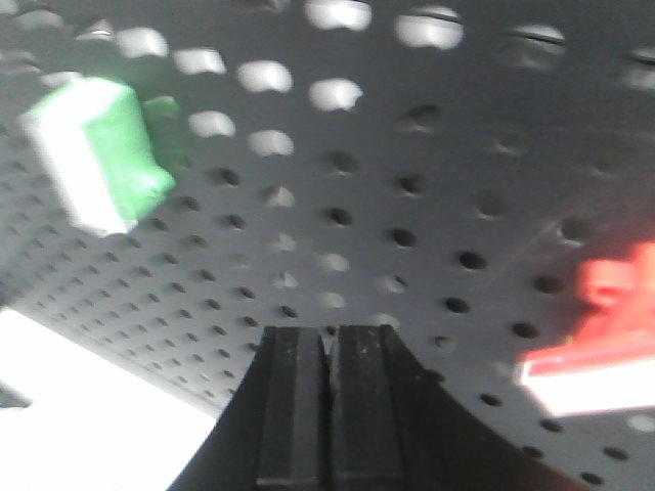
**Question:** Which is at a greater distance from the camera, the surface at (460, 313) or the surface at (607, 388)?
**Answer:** surface at (460, 313)

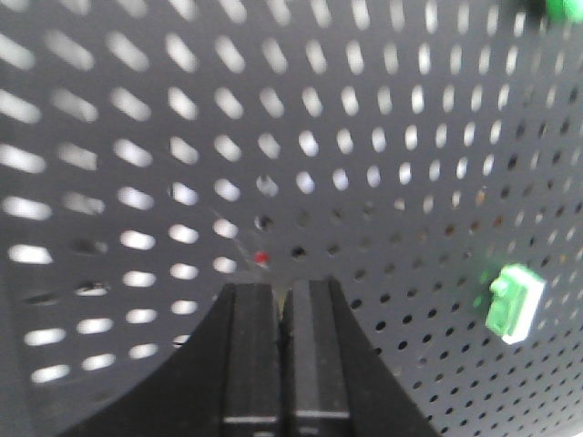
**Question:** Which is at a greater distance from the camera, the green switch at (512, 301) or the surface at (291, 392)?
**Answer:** green switch at (512, 301)

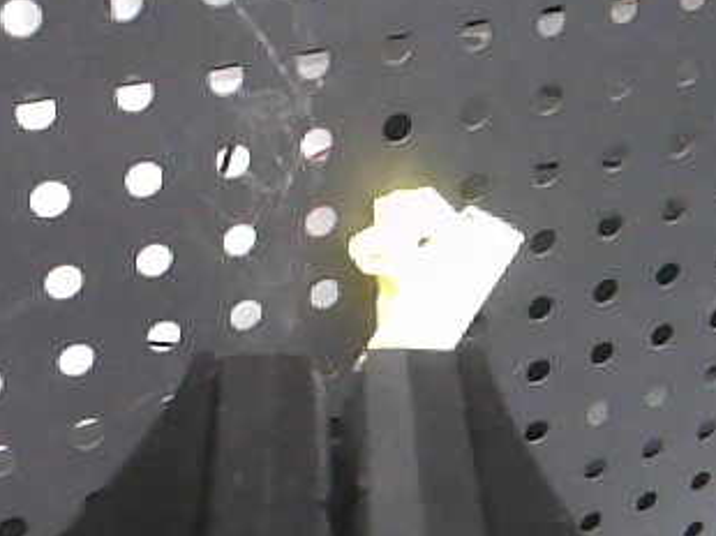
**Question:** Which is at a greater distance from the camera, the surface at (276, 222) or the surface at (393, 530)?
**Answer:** surface at (276, 222)

